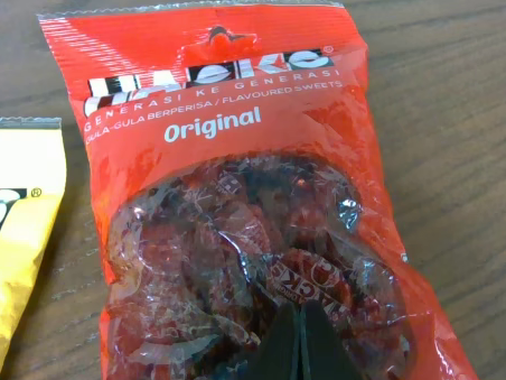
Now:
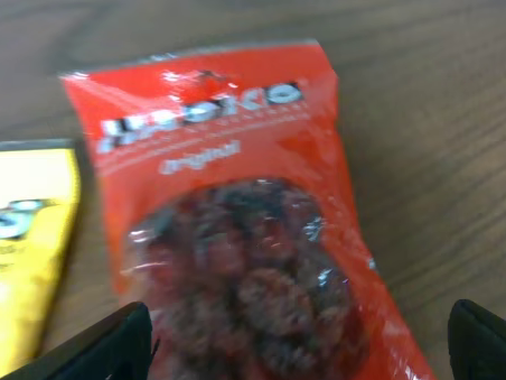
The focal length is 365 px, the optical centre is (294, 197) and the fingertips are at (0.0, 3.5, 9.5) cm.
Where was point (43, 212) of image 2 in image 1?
[22, 203]
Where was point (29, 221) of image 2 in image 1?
[5, 213]
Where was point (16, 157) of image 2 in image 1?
out of view
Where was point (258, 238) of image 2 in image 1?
[285, 217]
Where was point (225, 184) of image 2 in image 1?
[243, 156]
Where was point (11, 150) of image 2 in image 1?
out of view
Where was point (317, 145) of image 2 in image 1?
[351, 118]
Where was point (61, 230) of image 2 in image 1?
[42, 226]
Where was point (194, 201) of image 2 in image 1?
[204, 173]
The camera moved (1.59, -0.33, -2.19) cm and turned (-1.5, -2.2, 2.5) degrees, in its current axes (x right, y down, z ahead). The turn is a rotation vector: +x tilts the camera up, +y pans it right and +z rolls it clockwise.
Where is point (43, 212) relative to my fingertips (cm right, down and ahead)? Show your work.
Match in image 1: (22, 203)
Lens distortion: small
Without the rotation = (22, 203) rotated by (1.5, 2.2, -2.5) degrees = (44, 205)
Shift in y = 205 − 212 = -7 px, too small to triangulate
Estimated depth ≈ 14.6 cm
Right of the camera ≈ -10.2 cm
Down from the camera ≈ 0.6 cm
From the fingertips = (right, down, depth) − fingertips = (-10.2, 0.6, 14.6) − (0.0, 3.5, 9.5) = (-10.2, -2.9, 5.1) cm
Would the fingertips close on that exact spot? no
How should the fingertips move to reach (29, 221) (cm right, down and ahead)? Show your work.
Match in image 1: (5, 213)
Lens distortion: small
Without the rotation = (5, 213) rotated by (1.5, 2.2, -2.5) degrees = (28, 215)
Shift in y = 215 − 221 = -6 px, too small to triangulate
Estimated depth ≈ 14.4 cm
Right of the camera ≈ -10.6 cm
Down from the camera ≈ 1.0 cm
From the fingertips = (right, down, depth) − fingertips = (-10.6, 1.0, 14.4) − (0.0, 3.5, 9.5) = (-10.6, -2.5, 4.9) cm
Would the fingertips close on that exact spot? no
